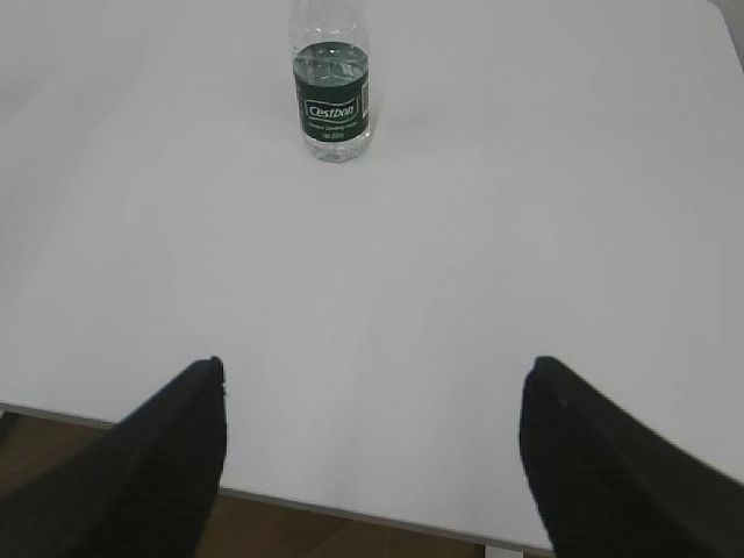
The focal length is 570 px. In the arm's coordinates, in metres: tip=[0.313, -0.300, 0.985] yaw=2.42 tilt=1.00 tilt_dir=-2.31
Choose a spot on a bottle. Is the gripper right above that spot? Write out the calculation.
Bottle: pixel (330, 88)
Spot straight below the gripper: (351, 528)
Error right in the image: about -0.017 m
Error up in the image: about 0.292 m
Image right, in the arm's axes = (cos(yaw), sin(yaw)) = (cos(2.42), sin(2.42)) = (-0.751, 0.661)
Image up, in the arm's axes = (-sin(yaw), cos(yaw)) = (-0.661, -0.751)
Move = error right * image right + error up * image up = -0.017 * (-0.751, 0.661) + 0.292 * (-0.661, -0.751) = (-0.180, -0.231) m
New position = tip + move = (0.313, -0.300) + (-0.180, -0.231) = (0.133, -0.531) m
Distance to move = sqrt((-0.180)^2 + (-0.231)^2) = 0.293 m
Lined up (within 0.02 m)? 0.293 >= 0.02, so no
